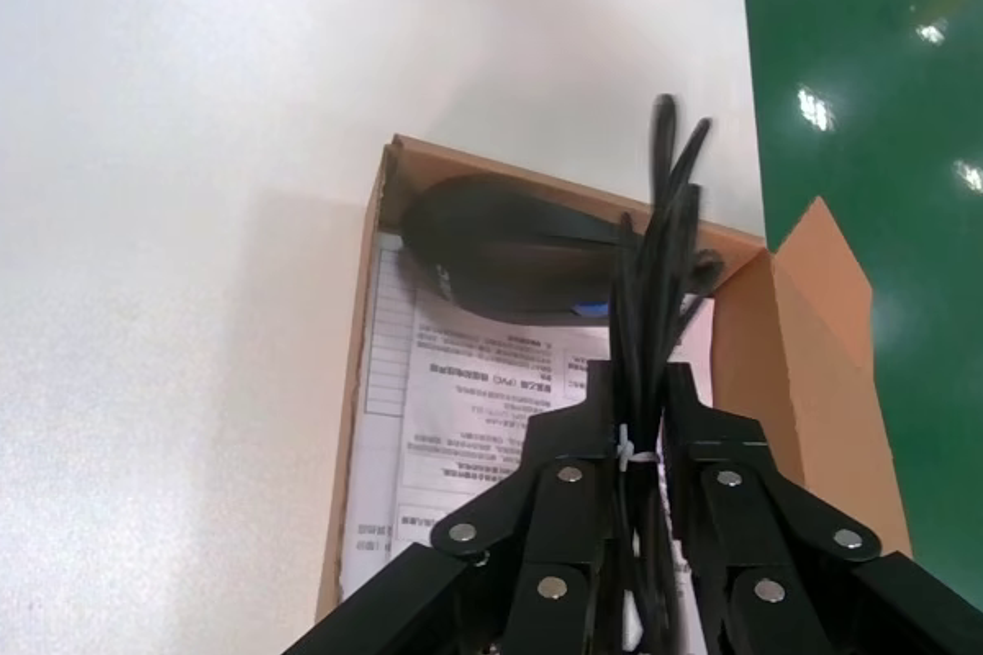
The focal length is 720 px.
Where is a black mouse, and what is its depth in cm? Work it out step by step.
Location: (523, 269)
Edge pixels: (491, 318), (521, 187)
Size in the image = sqrt((521 - 491)**2 + (318 - 187)**2) = 134 px
True size ~ 5.0 cm
Depth = focal length * true size / size in the image = 720 * 5.0 / 134 = 26.9 cm
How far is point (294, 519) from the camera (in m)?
0.250
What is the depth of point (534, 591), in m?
0.087
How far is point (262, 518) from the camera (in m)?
0.246
